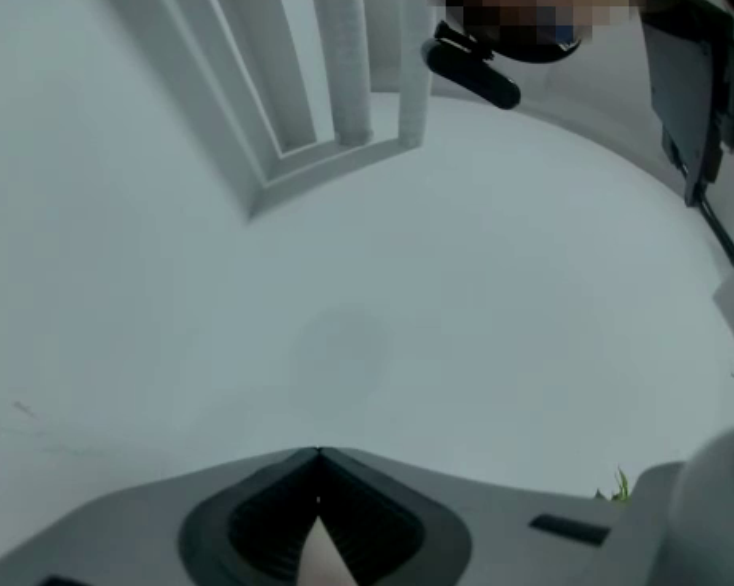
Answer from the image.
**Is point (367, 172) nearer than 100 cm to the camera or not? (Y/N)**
Y.

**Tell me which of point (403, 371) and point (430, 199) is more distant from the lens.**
point (430, 199)

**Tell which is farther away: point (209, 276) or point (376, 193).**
point (376, 193)

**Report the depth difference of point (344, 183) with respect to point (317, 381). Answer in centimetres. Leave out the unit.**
28

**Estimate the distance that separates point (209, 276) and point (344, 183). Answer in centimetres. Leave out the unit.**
51

